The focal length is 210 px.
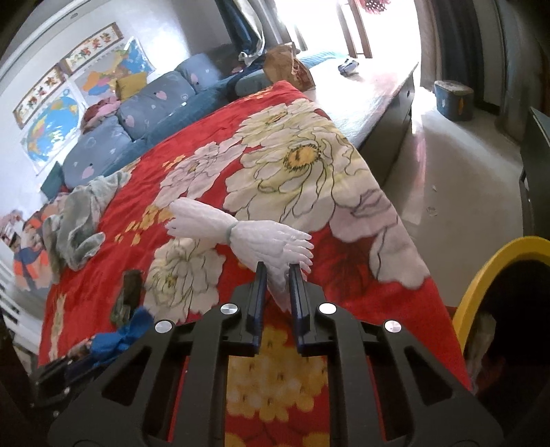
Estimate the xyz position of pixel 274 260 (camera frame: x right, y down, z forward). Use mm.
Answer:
(0, 23, 117)

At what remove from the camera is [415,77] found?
4.124 feet

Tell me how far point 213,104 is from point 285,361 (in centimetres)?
211.0

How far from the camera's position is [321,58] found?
1.38 meters

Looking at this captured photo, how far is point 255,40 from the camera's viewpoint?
70.27 inches

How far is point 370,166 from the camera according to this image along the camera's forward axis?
0.59 metres

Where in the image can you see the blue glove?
[117,339]

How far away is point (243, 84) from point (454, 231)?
6.236ft

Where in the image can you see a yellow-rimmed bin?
(481,275)

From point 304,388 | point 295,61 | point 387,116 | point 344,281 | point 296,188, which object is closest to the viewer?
point 304,388

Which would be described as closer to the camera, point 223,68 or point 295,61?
point 295,61

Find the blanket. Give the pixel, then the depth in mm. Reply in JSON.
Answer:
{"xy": [193, 164], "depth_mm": 324}

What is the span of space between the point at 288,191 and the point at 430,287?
140 mm

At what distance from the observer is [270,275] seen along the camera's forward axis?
117 millimetres

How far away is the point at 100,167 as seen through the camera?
167.1 centimetres

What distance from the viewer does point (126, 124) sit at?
5.834ft

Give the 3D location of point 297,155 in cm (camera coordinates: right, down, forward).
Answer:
(2.4, -6.6, 21.3)

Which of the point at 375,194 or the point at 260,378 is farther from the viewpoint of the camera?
the point at 375,194

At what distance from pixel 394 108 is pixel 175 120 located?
1.76 metres

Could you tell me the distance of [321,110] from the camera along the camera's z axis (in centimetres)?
27.7
